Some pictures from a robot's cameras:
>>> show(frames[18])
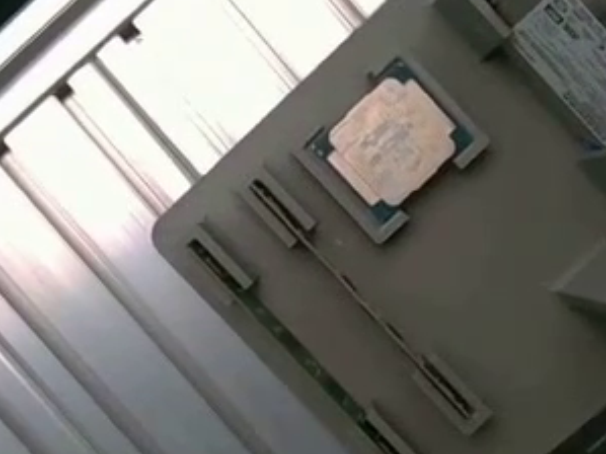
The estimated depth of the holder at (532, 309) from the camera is 35 cm.
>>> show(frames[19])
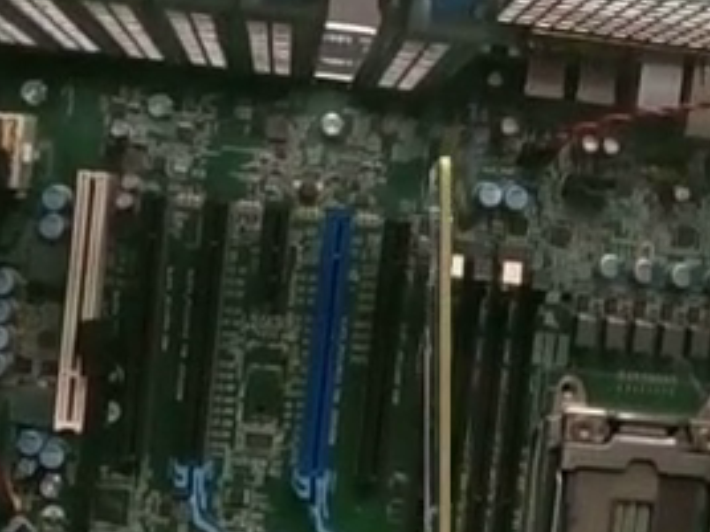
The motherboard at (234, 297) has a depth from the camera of 36 cm.
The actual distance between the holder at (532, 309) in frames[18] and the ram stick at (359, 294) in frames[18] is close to 8 cm.
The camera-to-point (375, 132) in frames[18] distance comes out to 34 cm.
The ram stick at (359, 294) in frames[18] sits 35 cm from the camera.
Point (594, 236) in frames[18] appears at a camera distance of 35 cm.
